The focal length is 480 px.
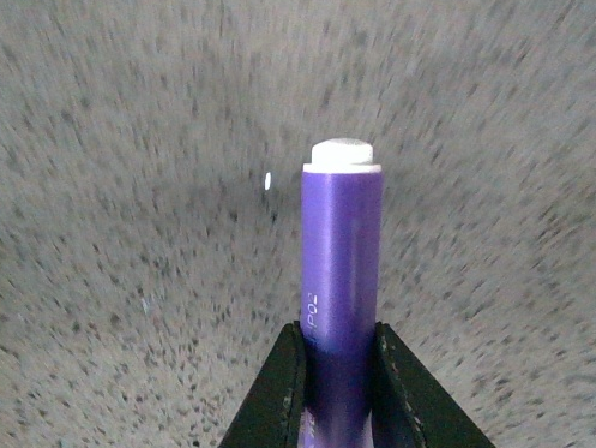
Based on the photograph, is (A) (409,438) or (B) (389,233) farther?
(B) (389,233)

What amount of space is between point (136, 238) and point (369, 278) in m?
0.07

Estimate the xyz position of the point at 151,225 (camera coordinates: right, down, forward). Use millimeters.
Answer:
(-41, 0, 133)

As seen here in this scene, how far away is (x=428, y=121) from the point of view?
0.14m

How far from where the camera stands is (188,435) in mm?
130

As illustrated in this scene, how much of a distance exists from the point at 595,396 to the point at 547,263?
4.0 cm

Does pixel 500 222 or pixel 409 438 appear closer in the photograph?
pixel 409 438

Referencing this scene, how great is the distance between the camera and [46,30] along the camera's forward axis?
135 millimetres

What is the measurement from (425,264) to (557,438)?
2.46 inches

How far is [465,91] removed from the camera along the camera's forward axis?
0.14 metres

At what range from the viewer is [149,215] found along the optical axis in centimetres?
13.3

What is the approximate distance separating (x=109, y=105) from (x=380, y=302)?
0.09m

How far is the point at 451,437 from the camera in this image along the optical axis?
2.62 inches

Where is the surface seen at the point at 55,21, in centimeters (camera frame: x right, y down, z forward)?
(-6.9, -5.7, 13.5)

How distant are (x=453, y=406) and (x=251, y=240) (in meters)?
0.07

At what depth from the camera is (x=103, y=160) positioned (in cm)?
13.3

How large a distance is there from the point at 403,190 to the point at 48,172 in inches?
3.92

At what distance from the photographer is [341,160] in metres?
0.09

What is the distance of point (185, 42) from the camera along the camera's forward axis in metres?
0.14

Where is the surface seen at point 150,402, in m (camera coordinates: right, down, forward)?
(-0.041, 0.050, 0.130)
